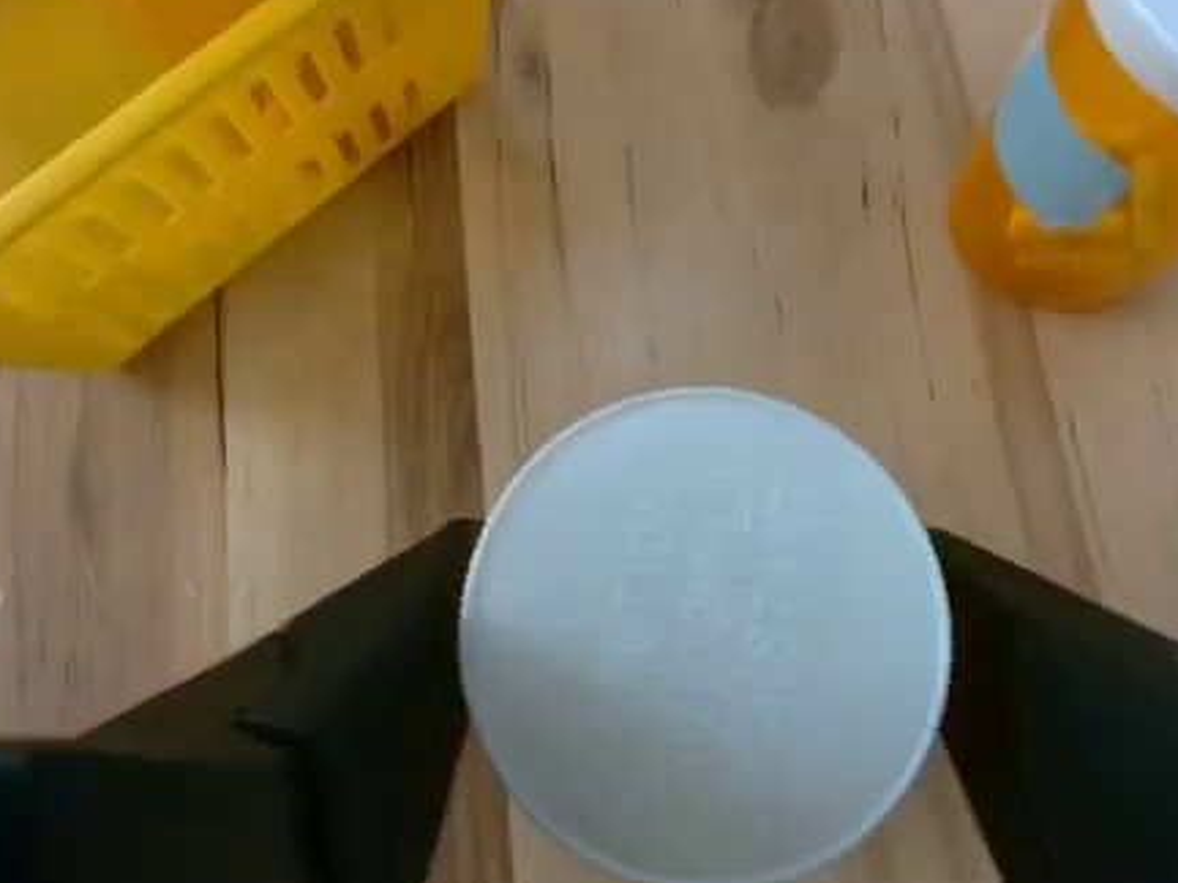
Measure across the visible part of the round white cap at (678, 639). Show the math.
Real span ≈ 4.5 cm
Edge pixels: (459, 639), (950, 639)
Span in pixels = 950 − 459 = 491 px
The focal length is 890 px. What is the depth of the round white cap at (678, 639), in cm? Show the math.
Depth = focal length × real span / span in pixels = 890 × 4.5 / 491 = 8.2 cm
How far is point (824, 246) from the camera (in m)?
0.159
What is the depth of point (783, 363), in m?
0.154
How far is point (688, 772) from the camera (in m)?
0.077
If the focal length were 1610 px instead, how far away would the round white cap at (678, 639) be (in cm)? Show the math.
Depth = focal length × real span / span in pixels = 1610 × 4.5 / 491 = 14.8 cm
